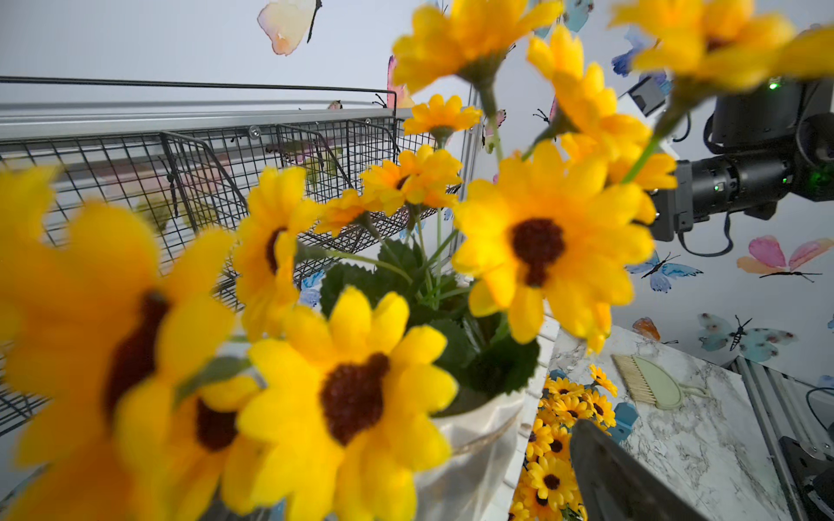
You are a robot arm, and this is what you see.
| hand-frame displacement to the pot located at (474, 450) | Right by 2 cm, down by 1 cm and back by 0 cm. |
